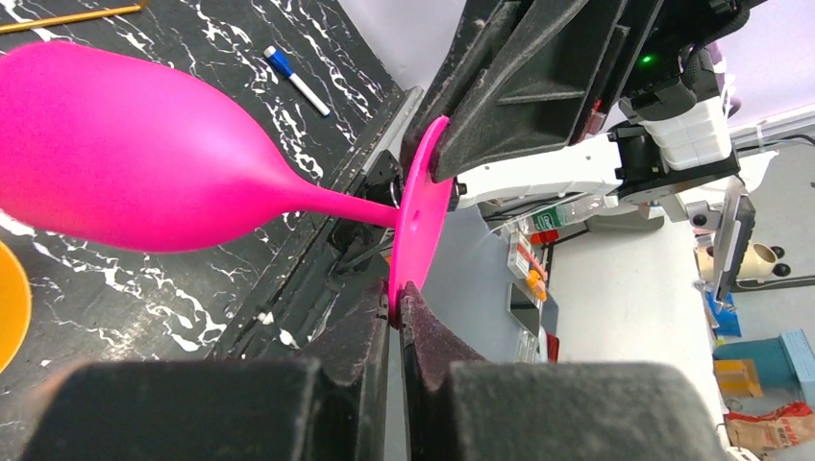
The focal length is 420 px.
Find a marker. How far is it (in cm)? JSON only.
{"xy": [276, 58], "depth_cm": 50.7}
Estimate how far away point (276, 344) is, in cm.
44.1
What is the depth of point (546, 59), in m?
0.15
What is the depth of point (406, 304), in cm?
11.2
